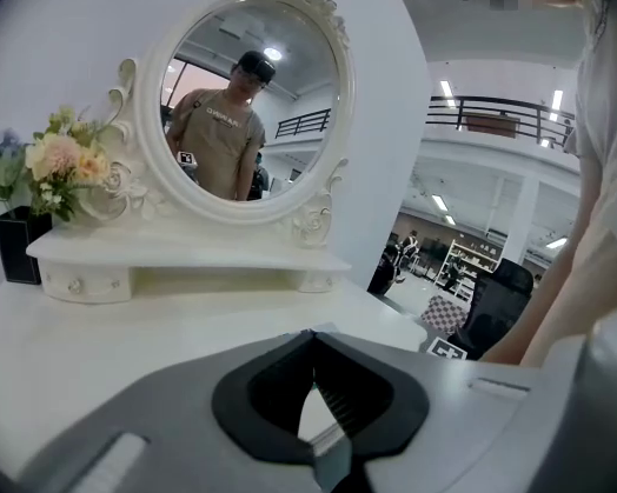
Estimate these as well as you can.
What distance is the surface at (462, 151) from the camera at? Answer: 2005 millimeters
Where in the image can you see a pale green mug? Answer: The camera can't see the pale green mug from here.
Where in the image do you see a low shelf, and how far from the camera (in mm)? Answer: (191, 260), 285 millimeters
